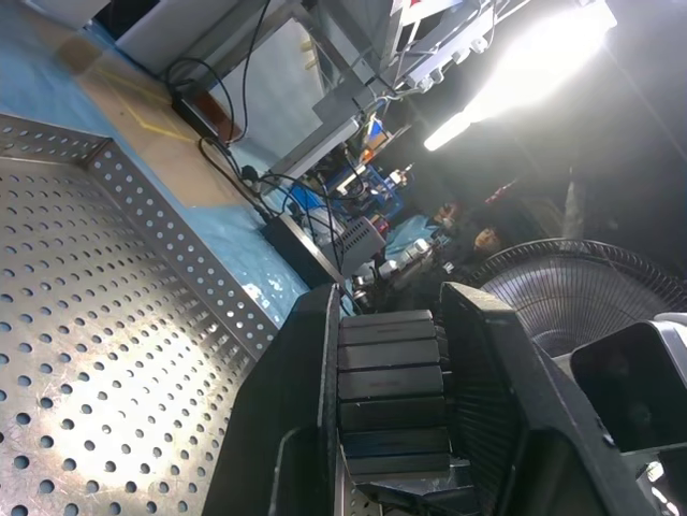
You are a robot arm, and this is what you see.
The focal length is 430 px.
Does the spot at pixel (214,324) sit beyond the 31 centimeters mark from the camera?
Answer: Yes
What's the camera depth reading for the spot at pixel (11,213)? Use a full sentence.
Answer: Judging by eye, the spot at pixel (11,213) is 26.9 centimeters from the camera.
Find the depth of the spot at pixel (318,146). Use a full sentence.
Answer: The spot at pixel (318,146) appears at a camera distance of 94.7 centimeters.
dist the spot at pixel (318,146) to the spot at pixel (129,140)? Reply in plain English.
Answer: Straight-line distance, the spot at pixel (318,146) to the spot at pixel (129,140): 47.0 centimeters.
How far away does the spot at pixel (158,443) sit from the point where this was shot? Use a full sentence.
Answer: The depth of the spot at pixel (158,443) is 24.1 centimeters.
